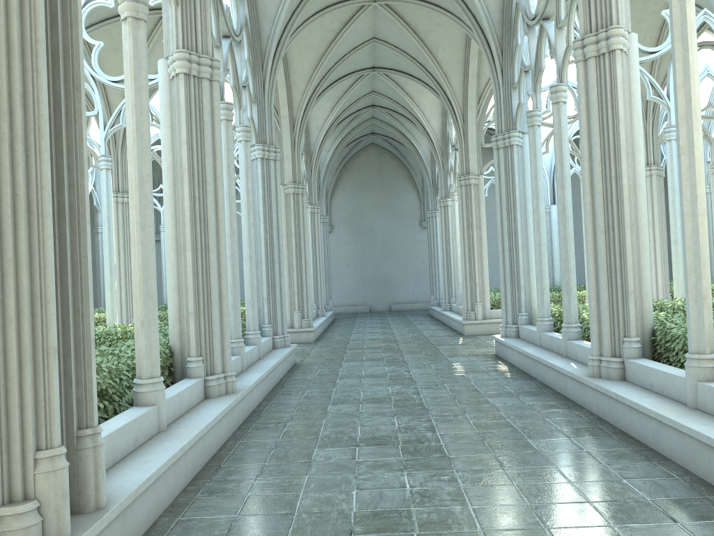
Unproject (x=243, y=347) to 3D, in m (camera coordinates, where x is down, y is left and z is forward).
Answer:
(1.09, 1.56, 8.49)

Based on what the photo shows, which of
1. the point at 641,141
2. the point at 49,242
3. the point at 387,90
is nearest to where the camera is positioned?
the point at 49,242

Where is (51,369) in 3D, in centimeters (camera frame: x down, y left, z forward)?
(49, 148, 299)

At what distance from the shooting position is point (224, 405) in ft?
20.2

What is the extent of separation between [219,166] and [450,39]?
986 centimetres

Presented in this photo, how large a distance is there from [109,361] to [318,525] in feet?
9.08

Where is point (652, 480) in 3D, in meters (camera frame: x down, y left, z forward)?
(1.53, -2.12, 4.45)

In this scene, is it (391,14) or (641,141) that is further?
(391,14)

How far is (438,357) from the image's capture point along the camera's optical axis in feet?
38.1

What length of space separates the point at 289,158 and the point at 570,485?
12.7 metres

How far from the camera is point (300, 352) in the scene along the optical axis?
13.6m

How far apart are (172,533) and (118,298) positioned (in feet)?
42.7

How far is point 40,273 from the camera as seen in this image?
2.98 m

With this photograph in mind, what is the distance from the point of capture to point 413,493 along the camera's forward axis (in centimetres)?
442

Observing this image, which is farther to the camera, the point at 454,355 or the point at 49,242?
the point at 454,355

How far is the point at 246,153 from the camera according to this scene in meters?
9.80

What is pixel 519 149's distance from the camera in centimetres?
1121

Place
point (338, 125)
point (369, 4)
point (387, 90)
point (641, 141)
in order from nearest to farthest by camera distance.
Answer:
point (641, 141) → point (369, 4) → point (387, 90) → point (338, 125)

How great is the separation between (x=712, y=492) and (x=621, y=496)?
2.00ft

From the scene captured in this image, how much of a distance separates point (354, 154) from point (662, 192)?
15.5 meters

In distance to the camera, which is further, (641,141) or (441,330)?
(441,330)

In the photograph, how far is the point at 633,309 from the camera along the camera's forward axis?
643cm

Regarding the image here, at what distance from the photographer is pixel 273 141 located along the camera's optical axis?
37.8 ft
